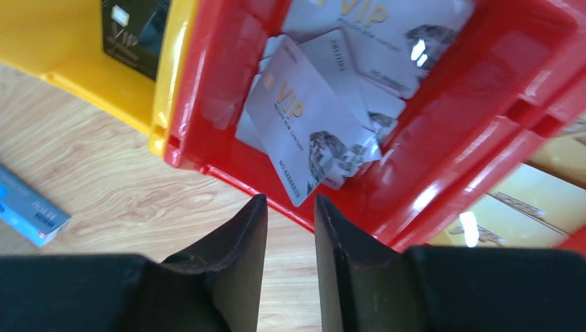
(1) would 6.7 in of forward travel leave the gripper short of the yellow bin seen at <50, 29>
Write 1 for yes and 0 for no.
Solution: 0
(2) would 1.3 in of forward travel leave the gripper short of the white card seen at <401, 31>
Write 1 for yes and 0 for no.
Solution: 1
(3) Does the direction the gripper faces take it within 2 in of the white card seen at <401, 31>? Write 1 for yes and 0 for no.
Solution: 0
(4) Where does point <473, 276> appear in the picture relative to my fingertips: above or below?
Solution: Below.
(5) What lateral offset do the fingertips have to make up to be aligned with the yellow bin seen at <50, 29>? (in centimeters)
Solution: Left 14.1 cm.
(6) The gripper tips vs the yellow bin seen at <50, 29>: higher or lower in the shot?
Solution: Lower.
